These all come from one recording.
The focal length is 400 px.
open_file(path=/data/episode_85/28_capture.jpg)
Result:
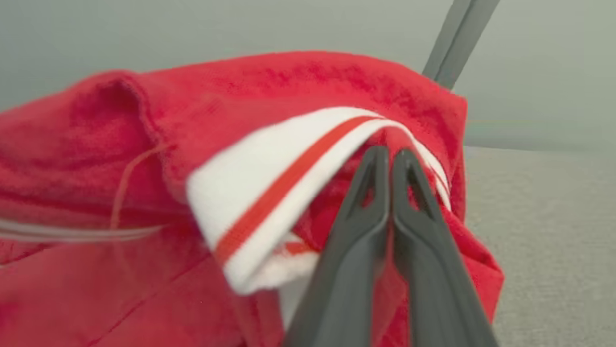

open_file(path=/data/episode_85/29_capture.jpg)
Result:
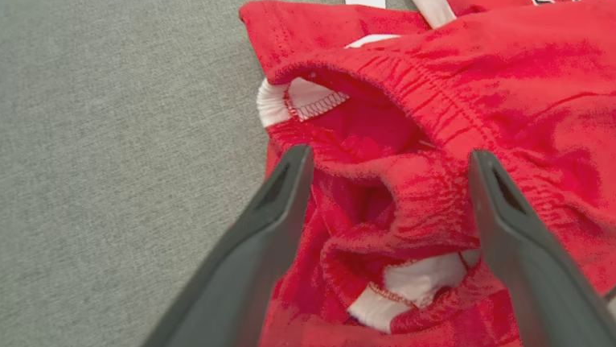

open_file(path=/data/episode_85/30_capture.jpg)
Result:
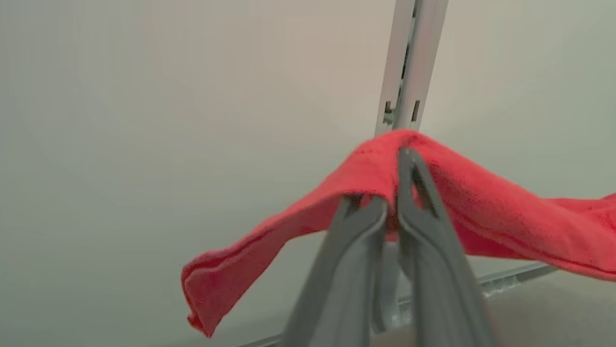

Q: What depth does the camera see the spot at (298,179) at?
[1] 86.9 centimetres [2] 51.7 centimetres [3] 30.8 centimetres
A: 2
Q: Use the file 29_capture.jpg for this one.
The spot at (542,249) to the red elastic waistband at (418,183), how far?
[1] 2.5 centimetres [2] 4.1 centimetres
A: 2
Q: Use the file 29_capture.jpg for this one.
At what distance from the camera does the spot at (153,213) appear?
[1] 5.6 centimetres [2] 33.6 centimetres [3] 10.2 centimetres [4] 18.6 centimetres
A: 4
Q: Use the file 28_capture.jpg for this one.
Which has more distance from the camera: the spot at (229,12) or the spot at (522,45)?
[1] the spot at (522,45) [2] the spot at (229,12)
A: 1
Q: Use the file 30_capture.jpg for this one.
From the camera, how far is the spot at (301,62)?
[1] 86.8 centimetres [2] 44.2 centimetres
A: 2
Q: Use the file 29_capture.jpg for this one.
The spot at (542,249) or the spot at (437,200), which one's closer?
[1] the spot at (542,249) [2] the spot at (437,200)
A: 1
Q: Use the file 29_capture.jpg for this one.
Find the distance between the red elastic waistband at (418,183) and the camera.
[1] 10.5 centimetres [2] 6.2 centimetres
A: 1
